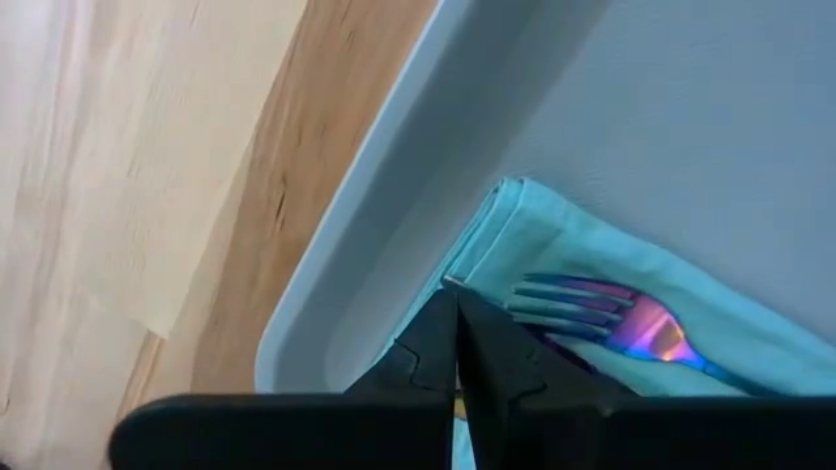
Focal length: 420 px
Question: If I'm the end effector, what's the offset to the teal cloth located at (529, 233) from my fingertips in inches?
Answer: right by 0.9 in, up by 0.5 in, forward by 1.0 in

